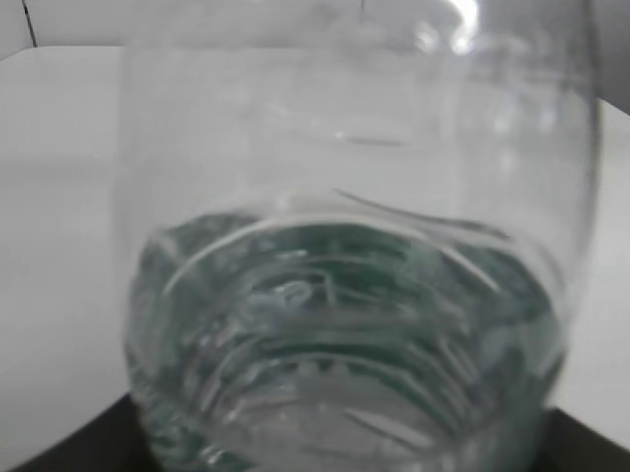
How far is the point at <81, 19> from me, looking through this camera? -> 57.7 centimeters, roughly.
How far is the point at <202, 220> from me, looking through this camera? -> 27.1 centimeters, roughly.
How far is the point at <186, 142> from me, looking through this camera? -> 34.8 centimeters, roughly.
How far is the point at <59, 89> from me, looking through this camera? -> 44.9 centimeters, roughly.
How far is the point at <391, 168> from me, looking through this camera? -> 33.0 centimeters, roughly.
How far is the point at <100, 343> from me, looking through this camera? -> 20.0 centimeters, roughly.
